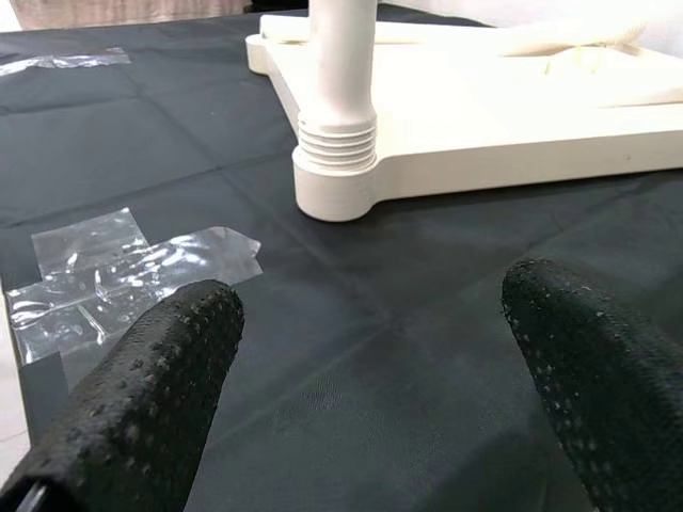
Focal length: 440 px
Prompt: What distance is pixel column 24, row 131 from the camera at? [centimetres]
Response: Approximately 35.2 cm.

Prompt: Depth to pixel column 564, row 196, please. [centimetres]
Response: Approximately 29.8 cm.

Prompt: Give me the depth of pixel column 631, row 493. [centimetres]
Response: Approximately 6.4 cm.

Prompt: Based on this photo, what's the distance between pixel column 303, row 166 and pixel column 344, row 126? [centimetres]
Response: Approximately 3.4 cm.

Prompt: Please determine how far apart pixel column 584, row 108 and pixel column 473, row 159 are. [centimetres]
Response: Approximately 18.1 cm.

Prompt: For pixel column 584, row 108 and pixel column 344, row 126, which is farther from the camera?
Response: Pixel column 584, row 108.

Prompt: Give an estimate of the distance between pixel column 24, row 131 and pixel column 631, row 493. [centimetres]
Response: Approximately 44.1 cm.

